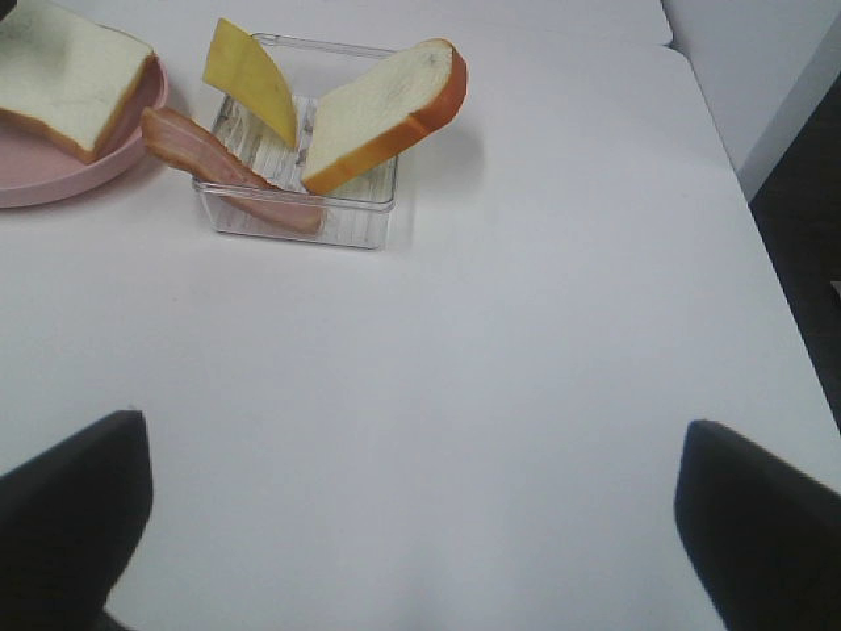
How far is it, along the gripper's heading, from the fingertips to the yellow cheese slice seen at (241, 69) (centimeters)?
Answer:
Roughly 41.9 cm.
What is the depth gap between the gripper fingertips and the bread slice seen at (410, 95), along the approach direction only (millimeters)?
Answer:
361 mm more.
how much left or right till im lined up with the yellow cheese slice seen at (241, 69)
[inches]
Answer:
My estimate is 4.9 in left.
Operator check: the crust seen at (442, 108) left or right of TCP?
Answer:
Hmm, right.
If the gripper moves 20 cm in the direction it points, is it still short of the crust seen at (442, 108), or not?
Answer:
Yes.
